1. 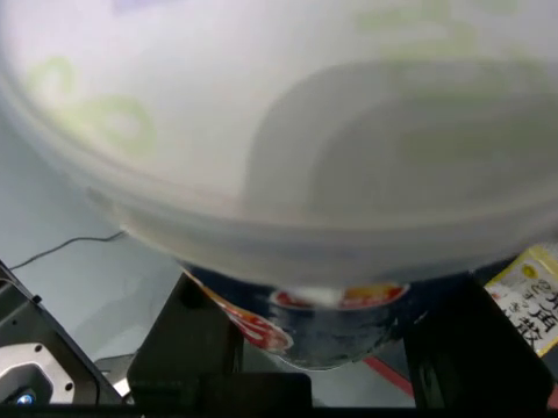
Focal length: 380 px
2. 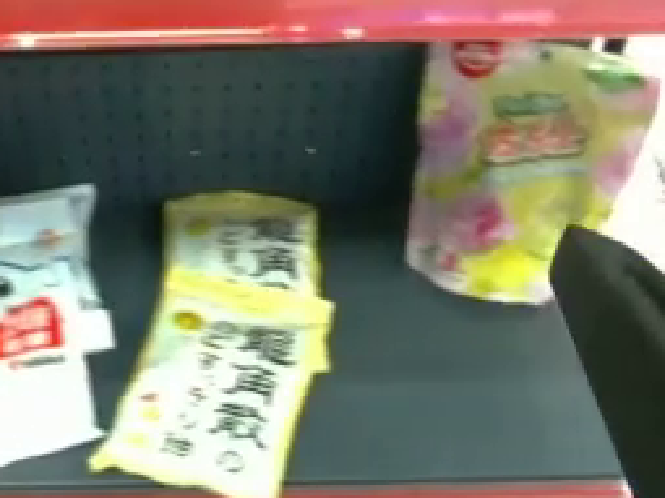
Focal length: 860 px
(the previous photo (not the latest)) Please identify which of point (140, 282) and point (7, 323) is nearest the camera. point (7, 323)
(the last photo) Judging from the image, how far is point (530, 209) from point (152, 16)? approximately 0.46 m
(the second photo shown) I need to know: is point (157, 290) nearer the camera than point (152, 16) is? no
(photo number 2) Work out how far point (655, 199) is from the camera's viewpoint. approximately 0.73 m
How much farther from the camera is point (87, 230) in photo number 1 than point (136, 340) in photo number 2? 0.72 m
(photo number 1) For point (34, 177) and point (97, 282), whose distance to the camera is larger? point (34, 177)
